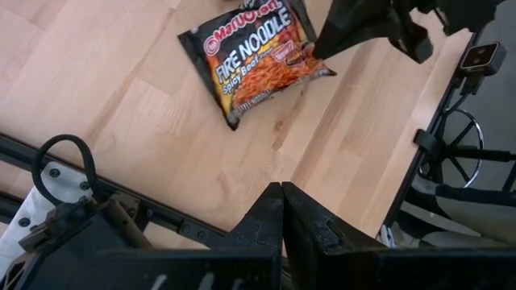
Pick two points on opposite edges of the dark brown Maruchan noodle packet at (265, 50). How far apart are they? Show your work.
Real size ≈ 15.0 cm
Endpoints: (205, 83), (311, 25)
Size in the image = sqrt((311 - 205)^2 + (83 - 25)^2) = 121 px
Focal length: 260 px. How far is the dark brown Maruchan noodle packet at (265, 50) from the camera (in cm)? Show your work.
Depth = focal length * real size / size in the image = 260 * 15.0 / 121 = 32.2 cm
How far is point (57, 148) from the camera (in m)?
0.278
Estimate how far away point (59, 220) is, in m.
0.161
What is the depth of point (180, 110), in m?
0.314
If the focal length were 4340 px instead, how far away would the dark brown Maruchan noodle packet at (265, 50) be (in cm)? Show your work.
Depth = focal length * real size / size in the image = 4340 * 15.0 / 121 = 538.0 cm
